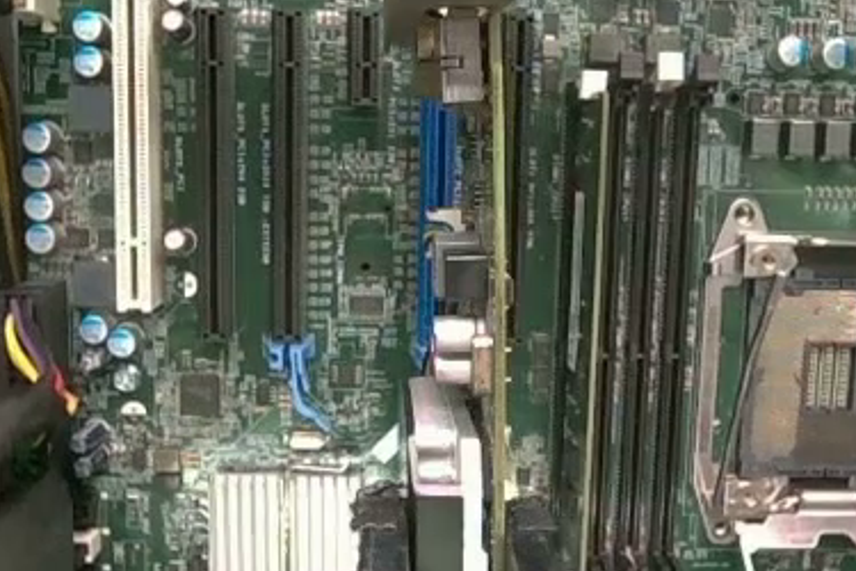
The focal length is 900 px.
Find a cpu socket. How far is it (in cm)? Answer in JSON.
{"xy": [836, 327], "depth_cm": 25.8}
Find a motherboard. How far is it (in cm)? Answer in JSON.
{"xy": [774, 92], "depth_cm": 25.1}
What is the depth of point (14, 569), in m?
0.202
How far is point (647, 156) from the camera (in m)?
0.248
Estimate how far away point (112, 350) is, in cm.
24.8
